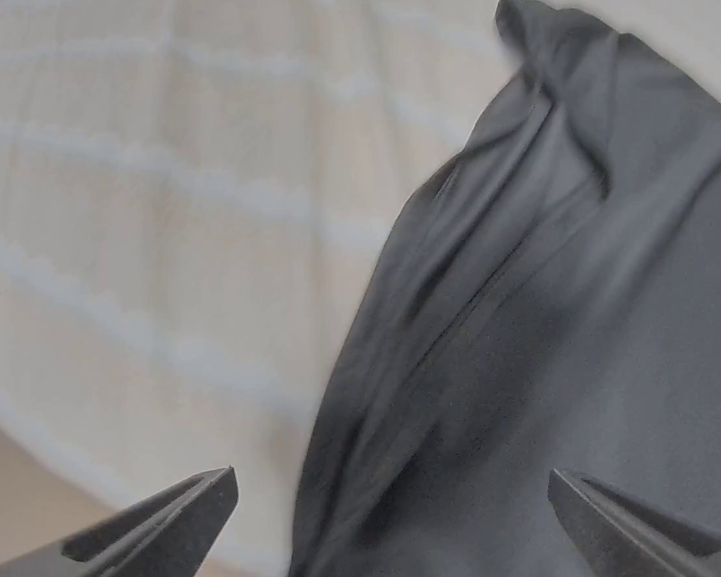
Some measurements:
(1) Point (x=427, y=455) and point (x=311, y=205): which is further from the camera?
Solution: point (x=311, y=205)
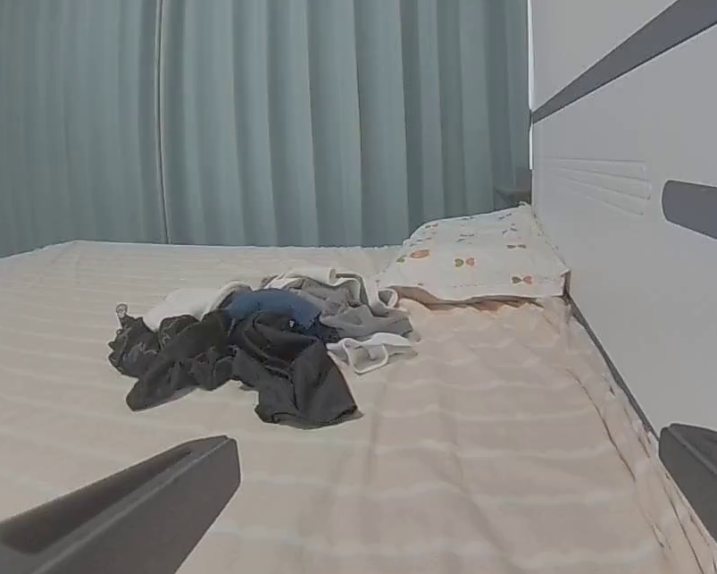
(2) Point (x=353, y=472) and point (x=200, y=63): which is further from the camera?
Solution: point (x=200, y=63)
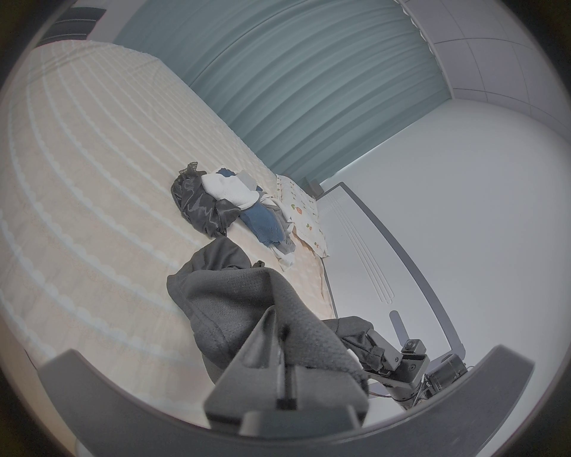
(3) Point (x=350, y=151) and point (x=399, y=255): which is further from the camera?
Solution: point (x=350, y=151)
